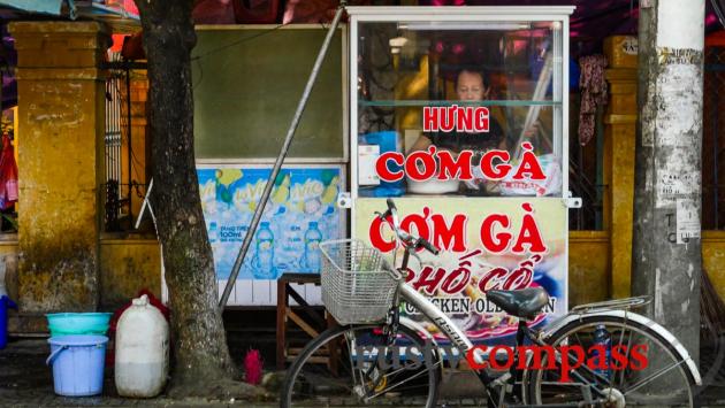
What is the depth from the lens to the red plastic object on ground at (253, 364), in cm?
790.2
